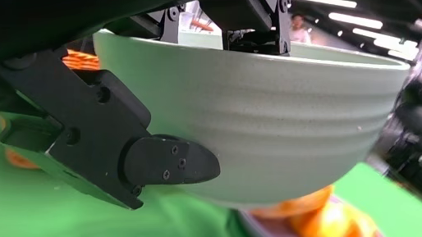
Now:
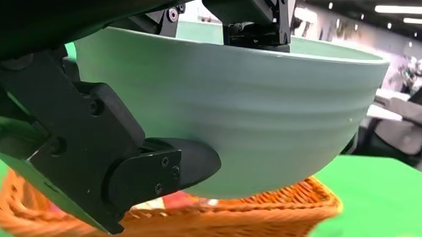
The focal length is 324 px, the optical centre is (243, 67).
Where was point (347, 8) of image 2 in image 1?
[304, 10]
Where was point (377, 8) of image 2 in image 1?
[331, 15]
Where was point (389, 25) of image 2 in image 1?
[339, 33]
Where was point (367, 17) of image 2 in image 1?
[321, 22]
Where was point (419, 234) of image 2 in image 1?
hidden
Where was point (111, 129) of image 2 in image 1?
on the gripper
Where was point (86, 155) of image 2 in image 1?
on the gripper
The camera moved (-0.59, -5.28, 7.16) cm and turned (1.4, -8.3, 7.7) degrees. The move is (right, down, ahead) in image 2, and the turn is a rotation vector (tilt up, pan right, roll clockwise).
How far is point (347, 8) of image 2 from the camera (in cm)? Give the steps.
In image 1: (304, 10)
Lens distortion: small
Without the rotation = (304, 10) rotated by (-1.4, 8.3, -7.7) degrees = (346, 5)
Disparity in y = 5 - 8 = -3 px, too small to triangulate
Estimated depth: about 492.9 cm
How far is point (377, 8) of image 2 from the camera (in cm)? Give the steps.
In image 1: (331, 15)
Lens distortion: small
Without the rotation = (331, 15) rotated by (-1.4, 8.3, -7.7) degrees = (375, 6)
Disparity in x = 375 - 377 = -2 px, too small to triangulate
Estimated depth: about 484.6 cm
